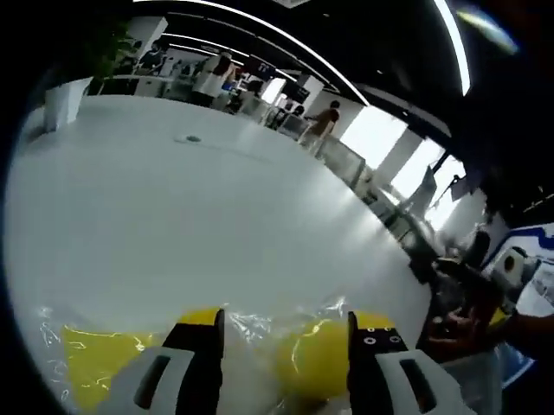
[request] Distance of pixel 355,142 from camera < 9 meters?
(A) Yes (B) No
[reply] A
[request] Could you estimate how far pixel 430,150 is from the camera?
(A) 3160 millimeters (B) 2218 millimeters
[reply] A
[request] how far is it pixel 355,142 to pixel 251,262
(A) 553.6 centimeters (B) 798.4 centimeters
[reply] A
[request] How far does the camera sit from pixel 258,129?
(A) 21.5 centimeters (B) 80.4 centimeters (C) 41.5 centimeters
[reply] B
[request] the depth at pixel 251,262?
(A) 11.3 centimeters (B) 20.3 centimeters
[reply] B
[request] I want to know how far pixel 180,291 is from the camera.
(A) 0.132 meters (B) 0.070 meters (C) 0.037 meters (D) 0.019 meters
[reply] A
